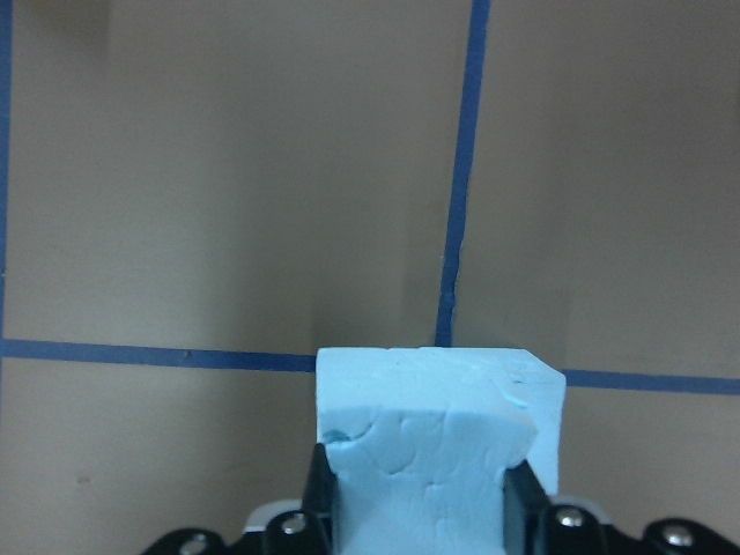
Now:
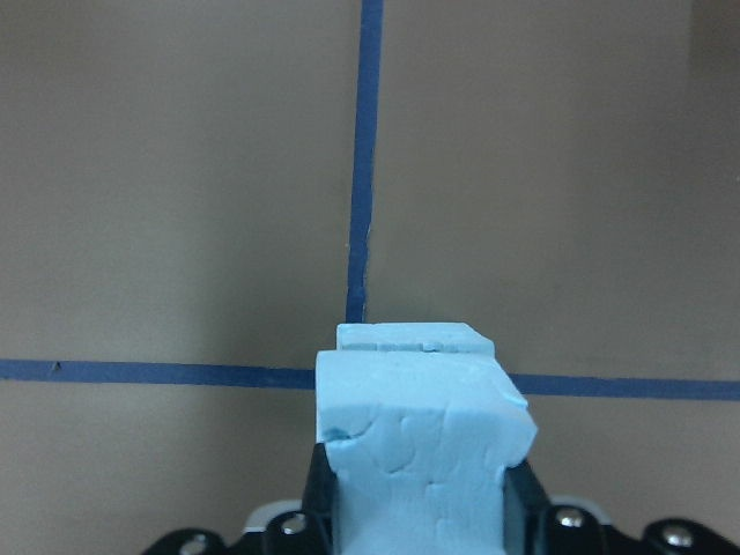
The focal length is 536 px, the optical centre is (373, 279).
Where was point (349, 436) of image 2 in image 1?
moved
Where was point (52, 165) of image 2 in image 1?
[190, 180]
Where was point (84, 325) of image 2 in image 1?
[213, 320]
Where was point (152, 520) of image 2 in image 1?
[264, 488]
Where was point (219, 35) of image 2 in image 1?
[340, 71]
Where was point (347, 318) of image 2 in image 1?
[437, 320]
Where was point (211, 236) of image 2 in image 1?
[325, 246]
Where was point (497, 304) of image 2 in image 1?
[565, 311]
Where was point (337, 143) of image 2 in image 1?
[437, 169]
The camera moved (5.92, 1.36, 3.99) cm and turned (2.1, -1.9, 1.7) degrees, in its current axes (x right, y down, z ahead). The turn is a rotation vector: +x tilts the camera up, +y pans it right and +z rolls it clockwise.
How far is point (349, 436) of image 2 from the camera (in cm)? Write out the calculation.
In image 1: it moved, so can't triangulate
Depth by eye ≈ 13.8 cm
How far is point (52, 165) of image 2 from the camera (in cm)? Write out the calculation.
In image 1: (190, 180)
Lens distortion: small
Without the rotation = (190, 180) rotated by (-2.1, 1.9, -1.7) degrees = (208, 206)
Parallax in x = 208 − 52 = 156 px
Pixels from centre = 208 − 373 = -165 px
Depth = (focal length × move right − pixels from centre × move ahead) ÷ parallax = (536 × 5.92 − (-165) × 3.99) ÷ 156 = (3173.12 − (-658.35)) ÷ 156 = 3831.47 ÷ 156 = 24.6 cm
